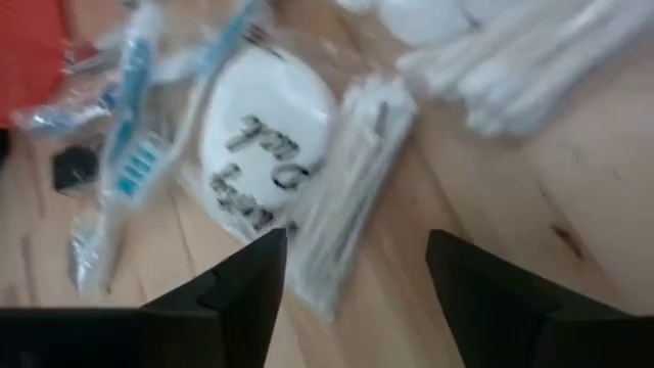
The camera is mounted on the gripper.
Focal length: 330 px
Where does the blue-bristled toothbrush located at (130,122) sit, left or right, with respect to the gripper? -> left
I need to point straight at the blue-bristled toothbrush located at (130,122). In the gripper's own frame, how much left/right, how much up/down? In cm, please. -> left by 11.4 centimetres and up by 2.6 centimetres
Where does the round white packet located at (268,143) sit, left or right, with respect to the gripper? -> left
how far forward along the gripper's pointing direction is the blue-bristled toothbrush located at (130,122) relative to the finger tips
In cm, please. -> about 7.8 centimetres
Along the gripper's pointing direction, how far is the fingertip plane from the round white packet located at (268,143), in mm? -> about 23 millimetres
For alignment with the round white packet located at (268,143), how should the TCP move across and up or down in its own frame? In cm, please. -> left by 3.2 centimetres and up by 2.7 centimetres
